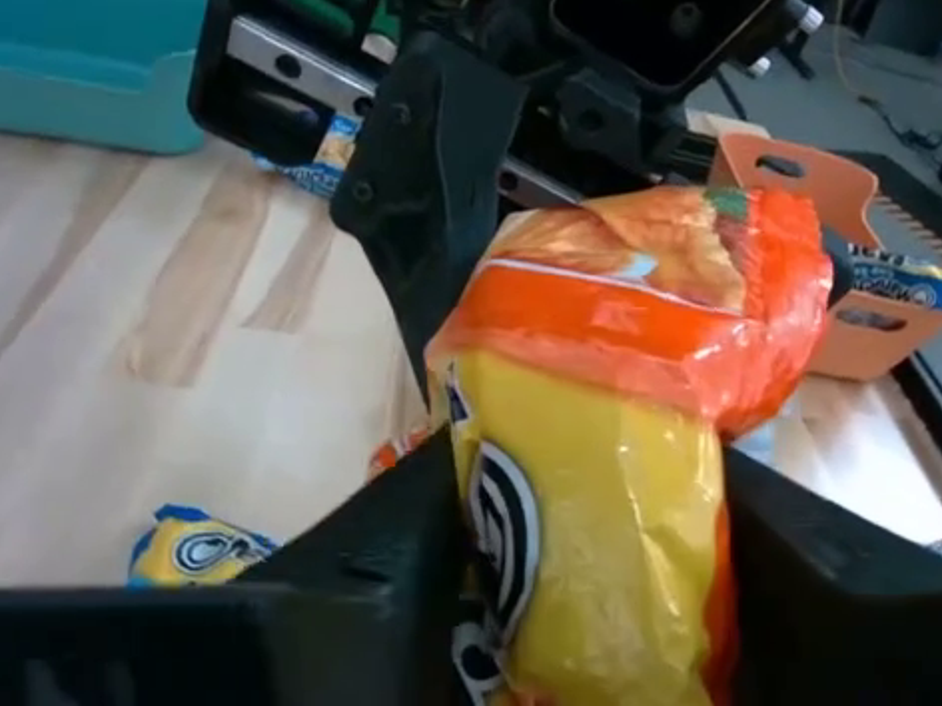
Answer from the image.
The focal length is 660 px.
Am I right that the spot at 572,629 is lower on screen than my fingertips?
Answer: yes
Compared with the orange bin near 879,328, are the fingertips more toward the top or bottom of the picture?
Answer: bottom
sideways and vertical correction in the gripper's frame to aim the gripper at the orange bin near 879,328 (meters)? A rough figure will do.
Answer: right: 0.21; down: 0.07
